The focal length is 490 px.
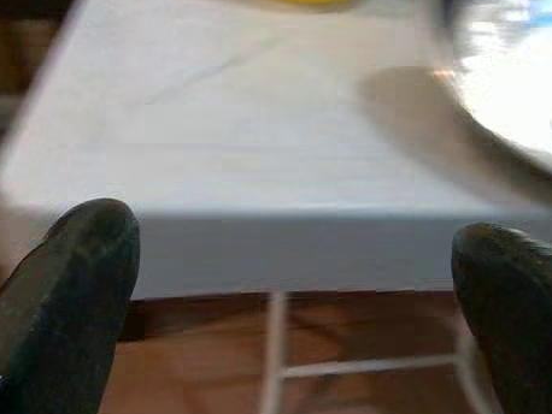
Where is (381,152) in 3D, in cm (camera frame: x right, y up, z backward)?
(4.4, 2.3, -20.6)

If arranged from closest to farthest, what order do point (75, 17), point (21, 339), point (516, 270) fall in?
point (21, 339), point (516, 270), point (75, 17)

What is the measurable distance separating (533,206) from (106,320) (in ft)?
0.555

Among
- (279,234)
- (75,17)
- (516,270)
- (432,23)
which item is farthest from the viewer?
(75,17)

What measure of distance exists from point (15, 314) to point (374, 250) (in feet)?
0.483

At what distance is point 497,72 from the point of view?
225 mm

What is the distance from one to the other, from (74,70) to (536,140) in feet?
0.673

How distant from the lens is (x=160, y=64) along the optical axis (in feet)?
0.790

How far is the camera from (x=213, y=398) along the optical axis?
33.66 inches

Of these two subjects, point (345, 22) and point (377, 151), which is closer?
point (377, 151)

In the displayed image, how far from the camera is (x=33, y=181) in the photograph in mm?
167

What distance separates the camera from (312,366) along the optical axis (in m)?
0.786

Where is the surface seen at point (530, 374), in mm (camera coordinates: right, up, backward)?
(38, -25, -75)

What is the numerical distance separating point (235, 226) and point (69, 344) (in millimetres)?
107

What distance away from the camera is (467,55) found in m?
0.226

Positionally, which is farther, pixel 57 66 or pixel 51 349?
pixel 57 66

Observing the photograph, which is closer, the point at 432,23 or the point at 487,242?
the point at 487,242

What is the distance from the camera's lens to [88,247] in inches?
3.05

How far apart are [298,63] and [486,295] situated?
19.9cm

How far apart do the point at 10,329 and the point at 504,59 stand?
23.5 centimetres

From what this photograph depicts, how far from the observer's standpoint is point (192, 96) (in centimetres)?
22.1

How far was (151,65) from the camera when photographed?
23.8cm

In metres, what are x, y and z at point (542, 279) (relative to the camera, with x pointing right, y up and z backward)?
(0.040, -0.011, -0.074)
